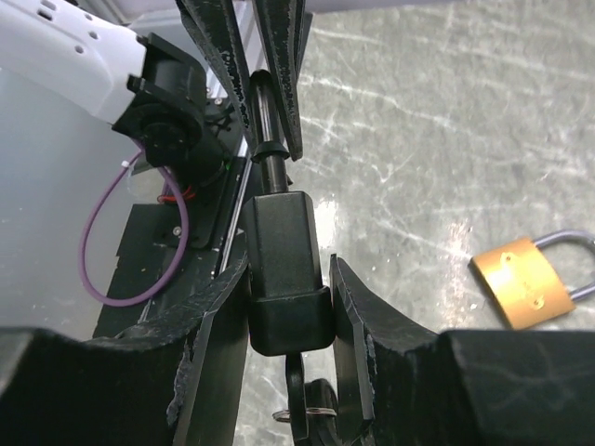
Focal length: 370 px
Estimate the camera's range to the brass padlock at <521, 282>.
Approx. 29cm.
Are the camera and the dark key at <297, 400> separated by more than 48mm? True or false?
True.
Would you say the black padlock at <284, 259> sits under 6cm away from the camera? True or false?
False.
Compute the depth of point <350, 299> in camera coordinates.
Approx. 10cm.
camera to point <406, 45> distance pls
Approx. 44cm.
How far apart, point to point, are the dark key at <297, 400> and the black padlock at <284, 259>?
Approx. 4cm.
